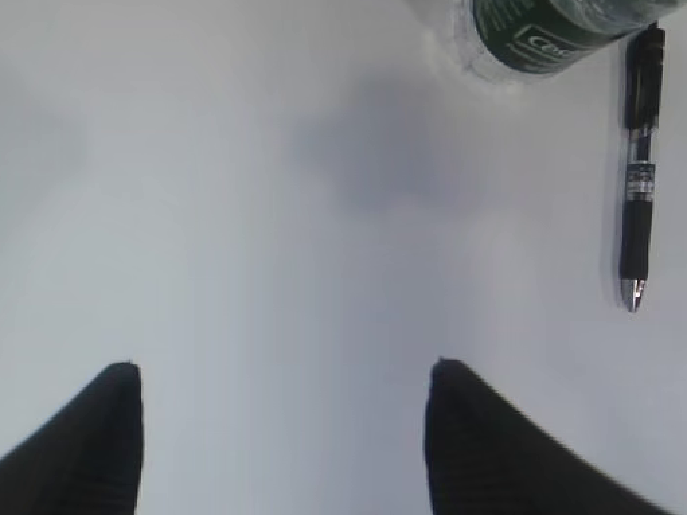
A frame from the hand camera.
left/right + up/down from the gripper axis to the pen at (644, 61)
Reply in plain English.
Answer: The alignment correction needed for the pen at (644, 61) in the gripper's own frame is 0.177 metres right and 0.036 metres up.
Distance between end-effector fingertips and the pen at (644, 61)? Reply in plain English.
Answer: The separation between the fingertips and the pen at (644, 61) measures 0.295 metres.
